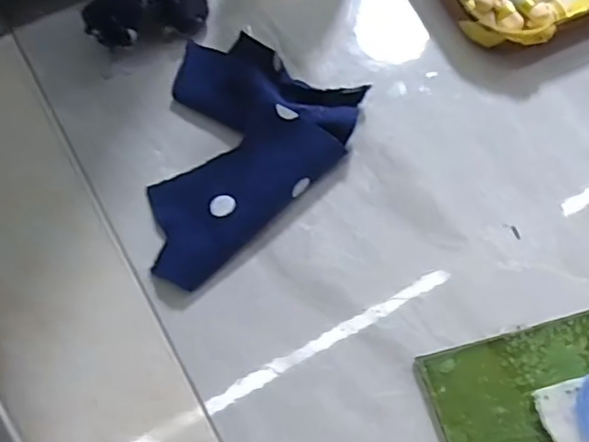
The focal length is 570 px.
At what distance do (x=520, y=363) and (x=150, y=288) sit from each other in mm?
120

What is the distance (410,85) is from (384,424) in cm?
12.1

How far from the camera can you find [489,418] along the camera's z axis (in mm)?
163

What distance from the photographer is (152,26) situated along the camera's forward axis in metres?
0.217

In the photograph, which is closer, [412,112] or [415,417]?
[415,417]

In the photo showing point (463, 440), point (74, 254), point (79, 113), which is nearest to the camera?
point (463, 440)

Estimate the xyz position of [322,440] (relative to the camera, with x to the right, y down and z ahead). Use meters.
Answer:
(0.008, 0.067, 0.166)

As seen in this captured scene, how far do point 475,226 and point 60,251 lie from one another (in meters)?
0.137

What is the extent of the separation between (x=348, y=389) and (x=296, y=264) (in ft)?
0.145

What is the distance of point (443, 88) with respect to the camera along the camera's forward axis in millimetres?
211

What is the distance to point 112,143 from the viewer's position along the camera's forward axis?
0.677 feet

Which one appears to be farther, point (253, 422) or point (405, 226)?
point (405, 226)

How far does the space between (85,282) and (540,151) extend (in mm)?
161

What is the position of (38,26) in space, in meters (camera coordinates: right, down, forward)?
(-0.092, -0.069, 0.224)

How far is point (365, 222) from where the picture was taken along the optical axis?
192 millimetres

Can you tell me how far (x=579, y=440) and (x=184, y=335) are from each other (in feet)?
0.409

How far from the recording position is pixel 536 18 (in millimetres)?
207

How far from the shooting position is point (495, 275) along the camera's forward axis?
0.184 metres

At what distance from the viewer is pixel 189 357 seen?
0.177m

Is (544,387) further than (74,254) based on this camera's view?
No

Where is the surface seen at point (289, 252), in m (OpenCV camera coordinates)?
(-0.001, 0.011, 0.189)

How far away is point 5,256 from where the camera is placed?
18.6 cm

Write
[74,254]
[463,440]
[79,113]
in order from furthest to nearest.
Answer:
[79,113] → [74,254] → [463,440]
